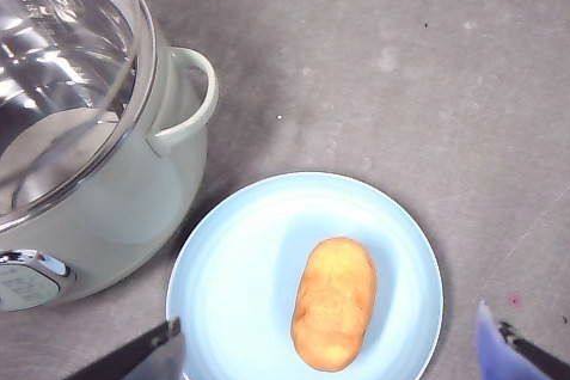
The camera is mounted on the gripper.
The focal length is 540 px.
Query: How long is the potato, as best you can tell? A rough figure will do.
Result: 9 cm
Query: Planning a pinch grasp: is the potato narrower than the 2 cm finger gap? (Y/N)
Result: N
